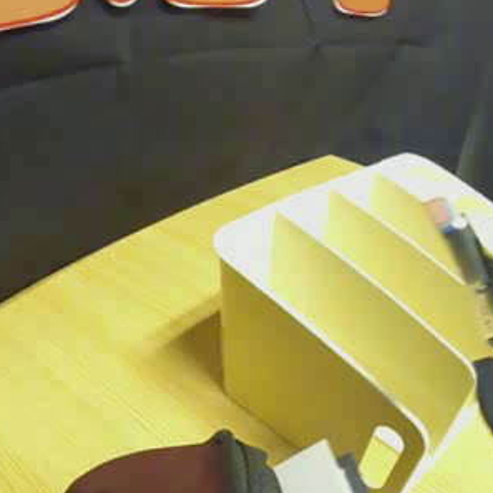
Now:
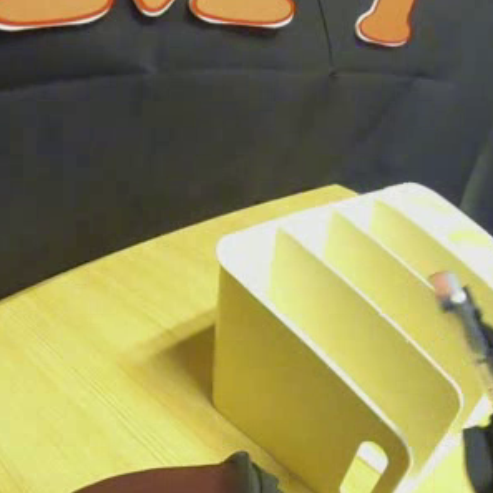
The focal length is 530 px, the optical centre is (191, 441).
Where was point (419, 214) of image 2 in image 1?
[417, 186]
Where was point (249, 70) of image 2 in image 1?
[230, 51]
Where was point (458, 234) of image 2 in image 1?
[458, 204]
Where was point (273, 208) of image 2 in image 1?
[269, 186]
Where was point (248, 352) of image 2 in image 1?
[254, 341]
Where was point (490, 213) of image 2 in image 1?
[489, 175]
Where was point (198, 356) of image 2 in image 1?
[206, 344]
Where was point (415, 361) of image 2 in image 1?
[423, 337]
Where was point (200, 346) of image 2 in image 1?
[207, 334]
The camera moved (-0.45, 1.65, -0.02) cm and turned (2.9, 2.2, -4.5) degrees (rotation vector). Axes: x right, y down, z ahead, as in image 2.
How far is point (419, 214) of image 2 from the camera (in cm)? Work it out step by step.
Same point in image 1: (417, 186)
Lens distortion: too large to triangulate
Estimated depth ≈ 53.2 cm
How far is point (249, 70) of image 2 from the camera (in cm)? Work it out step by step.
Same point in image 1: (230, 51)
Lens distortion: too large to triangulate
Estimated depth ≈ 48.5 cm
